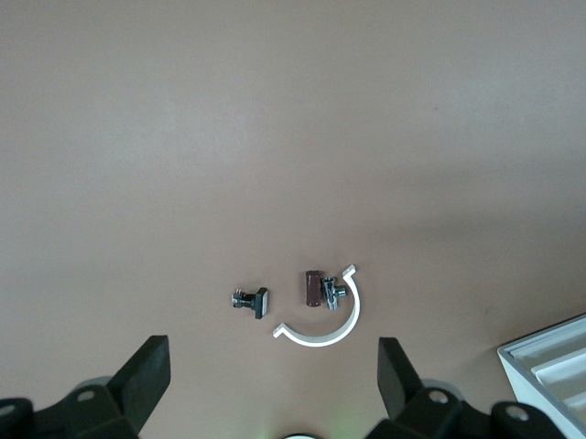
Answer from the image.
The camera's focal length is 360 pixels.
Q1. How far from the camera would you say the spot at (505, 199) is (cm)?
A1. 61.9 cm

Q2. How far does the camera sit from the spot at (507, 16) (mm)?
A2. 560 mm

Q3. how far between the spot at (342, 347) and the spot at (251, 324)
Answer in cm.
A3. 18.3 cm

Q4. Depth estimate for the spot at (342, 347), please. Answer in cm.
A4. 68.7 cm

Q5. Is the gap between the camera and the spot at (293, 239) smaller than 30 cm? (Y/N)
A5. N

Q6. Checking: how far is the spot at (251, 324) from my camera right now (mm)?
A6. 684 mm

